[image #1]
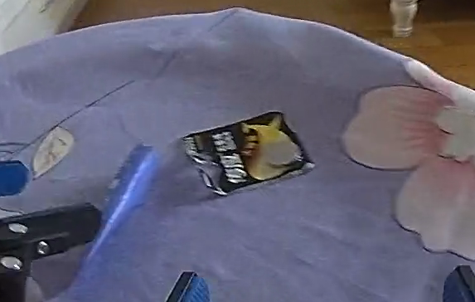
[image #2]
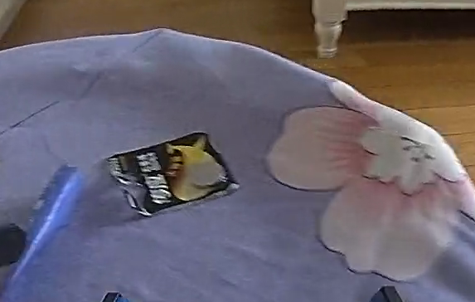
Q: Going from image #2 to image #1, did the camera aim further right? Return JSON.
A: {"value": "no"}
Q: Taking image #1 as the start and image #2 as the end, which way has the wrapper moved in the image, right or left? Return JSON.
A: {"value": "left"}
